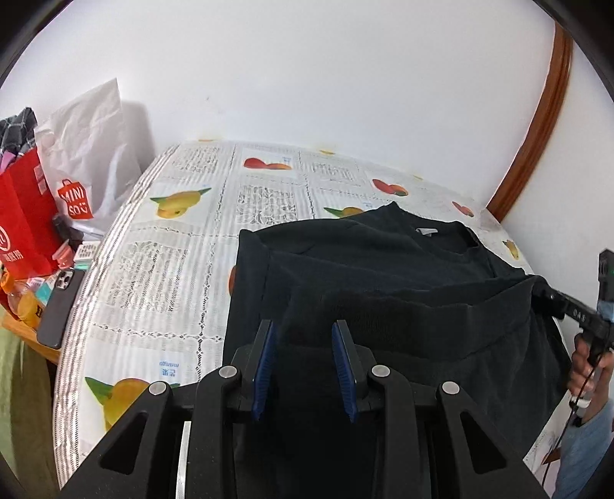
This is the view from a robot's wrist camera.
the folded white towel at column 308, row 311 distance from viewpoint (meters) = Not found.
